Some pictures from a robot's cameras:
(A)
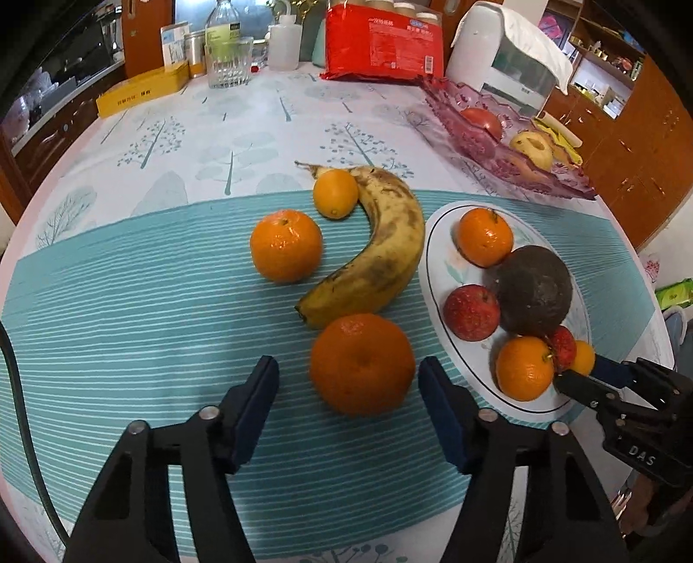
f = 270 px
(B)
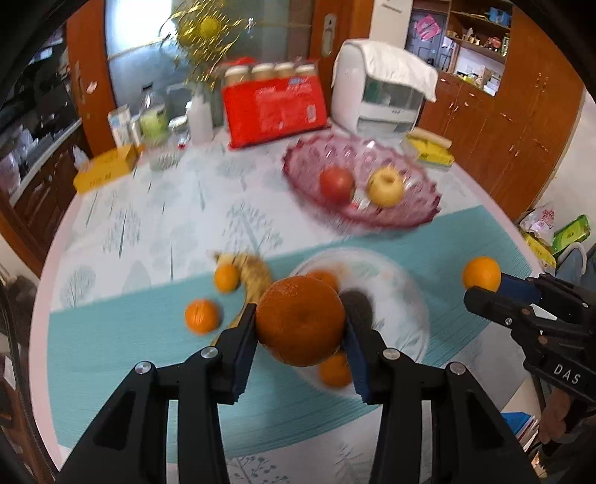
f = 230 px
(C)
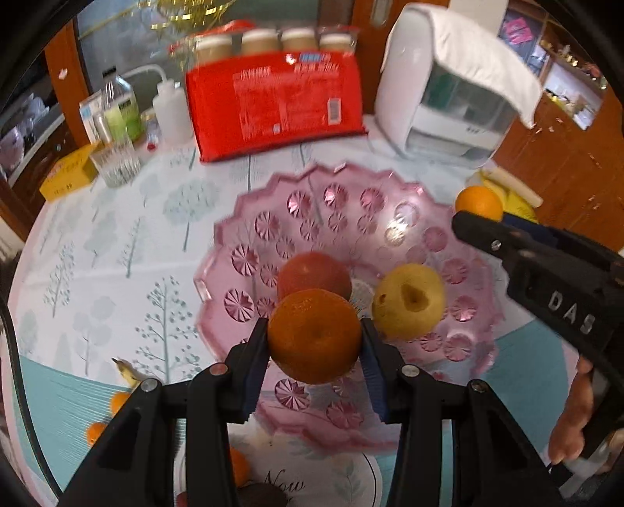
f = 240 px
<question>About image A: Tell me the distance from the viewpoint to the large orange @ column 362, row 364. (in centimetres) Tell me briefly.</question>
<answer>10 cm.</answer>
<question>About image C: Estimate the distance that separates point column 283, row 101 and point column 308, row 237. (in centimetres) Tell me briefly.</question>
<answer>My estimate is 22 cm.</answer>
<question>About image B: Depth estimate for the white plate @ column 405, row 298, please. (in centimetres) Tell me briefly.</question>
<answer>It's about 29 cm away.</answer>
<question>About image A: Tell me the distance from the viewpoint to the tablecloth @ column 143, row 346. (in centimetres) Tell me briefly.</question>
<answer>The depth is 12 cm.</answer>
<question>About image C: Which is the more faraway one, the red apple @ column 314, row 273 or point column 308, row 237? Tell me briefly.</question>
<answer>The more distant is point column 308, row 237.</answer>
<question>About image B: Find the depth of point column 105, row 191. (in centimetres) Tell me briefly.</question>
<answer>40 cm or so.</answer>
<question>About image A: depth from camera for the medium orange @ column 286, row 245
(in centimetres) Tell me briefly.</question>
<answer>That's 13 cm.</answer>
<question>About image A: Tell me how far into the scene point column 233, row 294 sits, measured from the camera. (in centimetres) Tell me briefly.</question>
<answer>14 cm from the camera.</answer>
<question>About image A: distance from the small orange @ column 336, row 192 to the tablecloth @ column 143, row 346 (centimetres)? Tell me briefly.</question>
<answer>Approximately 15 cm.</answer>
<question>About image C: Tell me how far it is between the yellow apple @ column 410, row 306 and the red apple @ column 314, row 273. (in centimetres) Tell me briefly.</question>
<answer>Estimated: 9 cm.</answer>
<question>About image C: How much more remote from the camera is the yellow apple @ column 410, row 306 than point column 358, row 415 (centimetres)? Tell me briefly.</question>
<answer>Something like 4 cm.</answer>
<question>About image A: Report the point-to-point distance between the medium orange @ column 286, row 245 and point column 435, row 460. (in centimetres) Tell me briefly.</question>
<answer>They're about 14 cm apart.</answer>
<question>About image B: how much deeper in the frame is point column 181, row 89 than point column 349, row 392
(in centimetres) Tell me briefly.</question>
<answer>20 cm.</answer>
